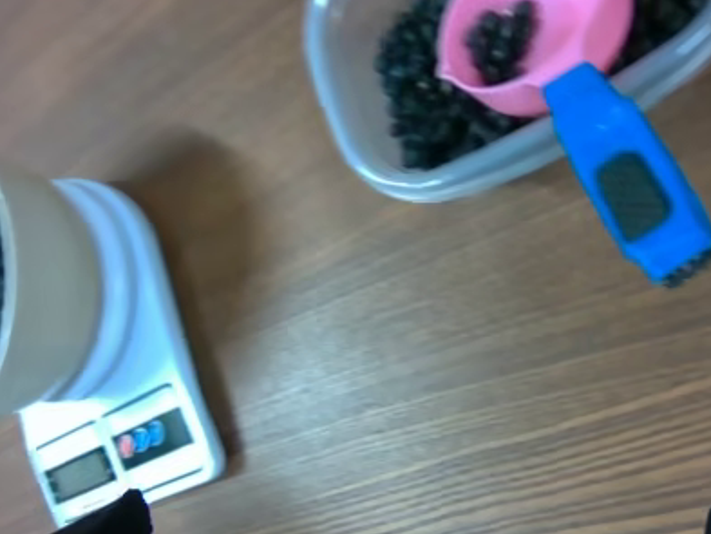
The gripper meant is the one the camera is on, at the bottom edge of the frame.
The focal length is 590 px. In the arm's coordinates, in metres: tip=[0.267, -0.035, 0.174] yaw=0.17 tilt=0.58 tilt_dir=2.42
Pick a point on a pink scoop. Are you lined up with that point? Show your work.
Pink scoop: at (521, 44)
Going straight down, the gripper lands at: (593, 398)
Offset right in the picture: about -0.025 m
Offset up in the picture: about 0.154 m
Picture right, in the arm's axes = (cos(yaw), sin(yaw)) = (cos(0.17), sin(0.17)) = (0.986, 0.169)
Picture up, in the arm's axes = (-sin(yaw), cos(yaw)) = (-0.169, 0.986)
Move = offset right * picture right + offset up * picture up = -0.025 * (0.986, 0.169) + 0.154 * (-0.169, 0.986) = (-0.051, 0.148) m
Goal = tip + move = (0.267, -0.035) + (-0.051, 0.148) = (0.216, 0.113) m
Length of the move = sqrt((-0.051)^2 + 0.148^2) = 0.157 m
Lined up (within 0.02 m)? 0.157 >= 0.02, so no
